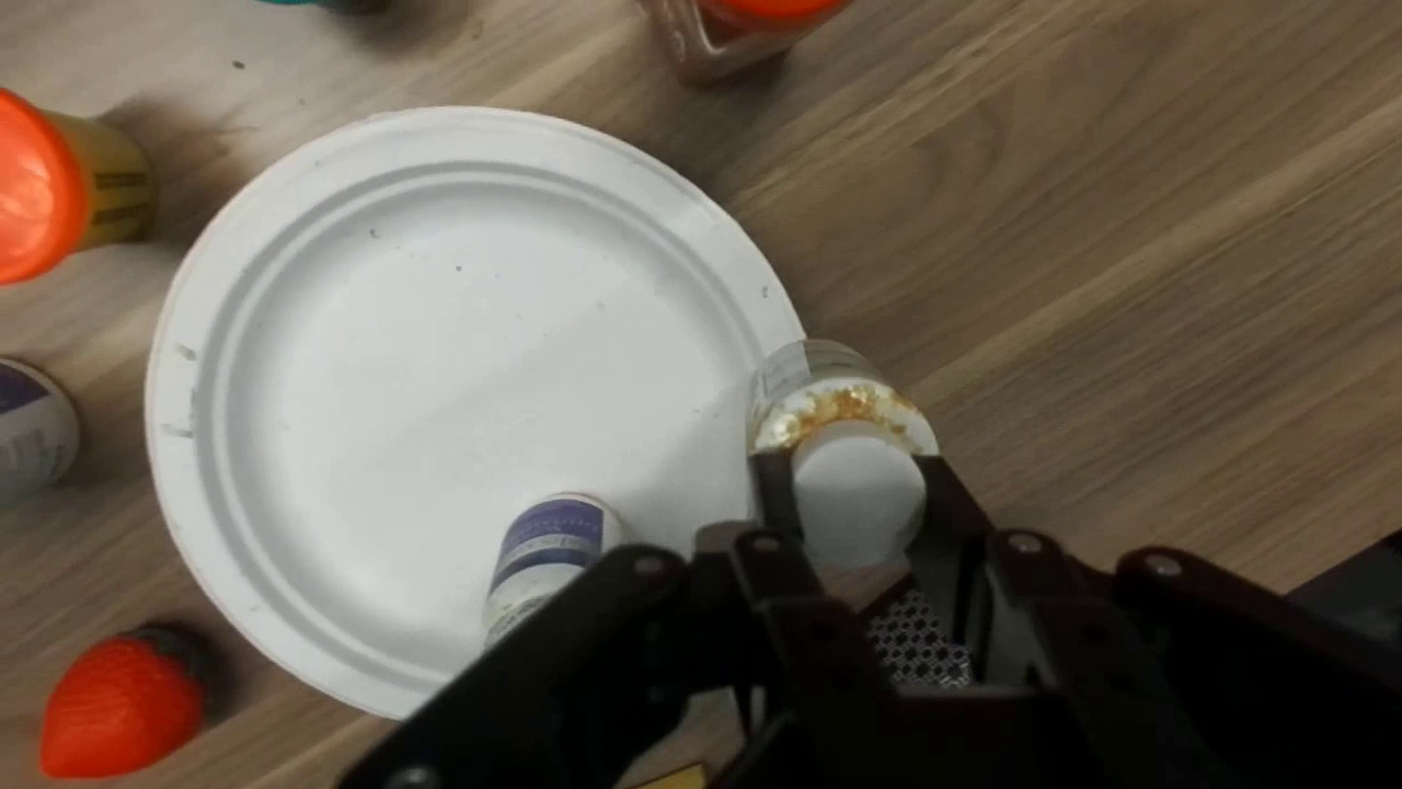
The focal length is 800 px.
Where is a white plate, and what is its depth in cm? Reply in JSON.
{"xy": [479, 313], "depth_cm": 27.2}
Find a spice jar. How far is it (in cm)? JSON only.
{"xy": [723, 34], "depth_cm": 18.9}
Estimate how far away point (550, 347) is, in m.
0.28
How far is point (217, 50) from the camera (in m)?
0.24
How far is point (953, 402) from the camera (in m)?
0.30
